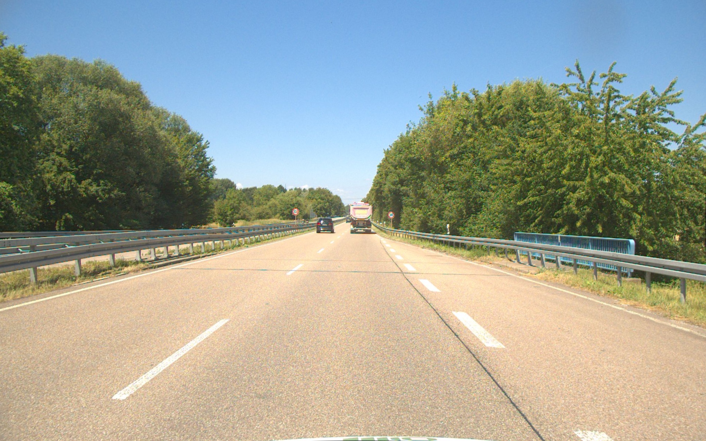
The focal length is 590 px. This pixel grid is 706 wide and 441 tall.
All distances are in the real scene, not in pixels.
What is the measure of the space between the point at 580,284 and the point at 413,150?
27203 mm

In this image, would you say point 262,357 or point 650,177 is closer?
point 262,357

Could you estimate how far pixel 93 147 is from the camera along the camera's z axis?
54.1 metres

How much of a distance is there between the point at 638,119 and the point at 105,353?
72.9ft

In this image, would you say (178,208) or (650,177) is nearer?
(650,177)

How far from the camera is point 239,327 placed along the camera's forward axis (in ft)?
27.7

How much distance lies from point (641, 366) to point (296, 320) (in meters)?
4.81

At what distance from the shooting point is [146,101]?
58.9 m

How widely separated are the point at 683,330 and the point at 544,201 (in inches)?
756

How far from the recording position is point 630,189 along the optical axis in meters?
25.0

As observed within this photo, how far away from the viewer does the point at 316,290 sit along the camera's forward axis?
13.3m

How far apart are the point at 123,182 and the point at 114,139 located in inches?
240

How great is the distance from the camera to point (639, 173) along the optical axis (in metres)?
25.4

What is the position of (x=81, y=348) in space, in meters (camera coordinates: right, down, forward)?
(-3.25, 1.47, 6.95)

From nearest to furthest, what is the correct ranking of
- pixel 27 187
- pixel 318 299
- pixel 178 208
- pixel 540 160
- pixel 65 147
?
pixel 318 299 < pixel 540 160 < pixel 27 187 < pixel 65 147 < pixel 178 208

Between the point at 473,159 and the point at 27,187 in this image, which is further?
the point at 27,187

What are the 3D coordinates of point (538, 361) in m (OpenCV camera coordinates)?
(2.04, 1.57, 6.74)

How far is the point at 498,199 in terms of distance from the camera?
3113cm

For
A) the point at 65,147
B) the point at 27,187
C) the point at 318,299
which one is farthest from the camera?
the point at 65,147

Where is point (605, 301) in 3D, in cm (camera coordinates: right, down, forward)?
(520, 170, 1251)

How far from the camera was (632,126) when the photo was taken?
79.4 feet

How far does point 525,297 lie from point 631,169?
14.6 m

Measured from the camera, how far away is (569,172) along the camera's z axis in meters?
24.8
